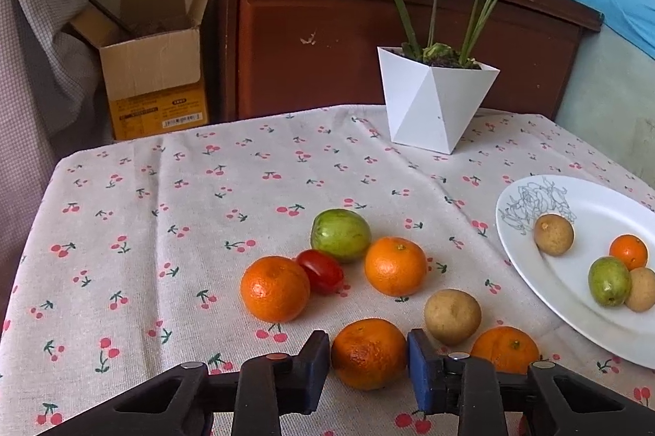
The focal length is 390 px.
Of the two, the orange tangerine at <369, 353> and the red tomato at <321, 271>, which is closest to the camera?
That would be the orange tangerine.
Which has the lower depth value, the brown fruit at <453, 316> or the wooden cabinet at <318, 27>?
The brown fruit, I think.
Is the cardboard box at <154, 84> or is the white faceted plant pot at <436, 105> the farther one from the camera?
I'd go with the cardboard box.
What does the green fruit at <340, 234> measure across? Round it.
I'd say 3 cm.
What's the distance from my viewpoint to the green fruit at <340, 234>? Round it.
It's roughly 20 cm from the lens.
